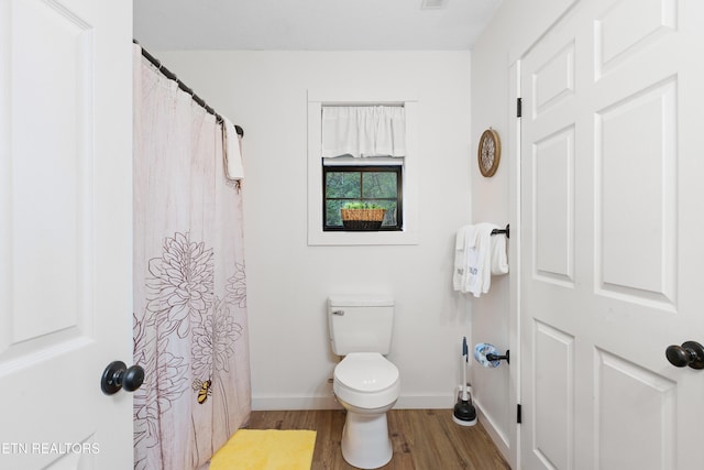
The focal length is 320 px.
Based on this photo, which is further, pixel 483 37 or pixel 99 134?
pixel 483 37

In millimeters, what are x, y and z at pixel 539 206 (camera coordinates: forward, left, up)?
(1378, -802, 122)

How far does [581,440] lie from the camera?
1134 millimetres

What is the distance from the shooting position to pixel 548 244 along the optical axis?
51.7 inches

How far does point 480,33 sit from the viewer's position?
1936mm

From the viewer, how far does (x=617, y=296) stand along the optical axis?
1.00 metres

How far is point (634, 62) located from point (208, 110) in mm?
1702

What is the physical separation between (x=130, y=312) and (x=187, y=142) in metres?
0.92

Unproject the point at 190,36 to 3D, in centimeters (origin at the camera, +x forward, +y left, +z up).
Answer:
(196, 98, 120)

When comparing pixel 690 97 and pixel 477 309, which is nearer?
pixel 690 97

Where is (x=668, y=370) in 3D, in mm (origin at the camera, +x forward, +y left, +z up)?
(839, -824, -352)

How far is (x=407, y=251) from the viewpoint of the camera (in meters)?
2.12

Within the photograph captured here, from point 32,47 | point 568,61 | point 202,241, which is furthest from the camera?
point 202,241

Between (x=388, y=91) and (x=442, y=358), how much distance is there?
179 cm

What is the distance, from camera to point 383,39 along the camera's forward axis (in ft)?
6.51

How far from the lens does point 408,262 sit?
6.97 feet

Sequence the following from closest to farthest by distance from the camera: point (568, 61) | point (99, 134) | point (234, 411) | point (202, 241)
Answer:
1. point (99, 134)
2. point (568, 61)
3. point (202, 241)
4. point (234, 411)

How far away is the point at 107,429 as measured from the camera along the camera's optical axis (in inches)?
26.1

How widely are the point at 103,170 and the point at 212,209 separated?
0.99m

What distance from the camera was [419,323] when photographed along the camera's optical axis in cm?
212

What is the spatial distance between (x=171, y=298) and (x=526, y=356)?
5.18 feet

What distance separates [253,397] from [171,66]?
2228mm

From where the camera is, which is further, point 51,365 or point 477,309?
point 477,309
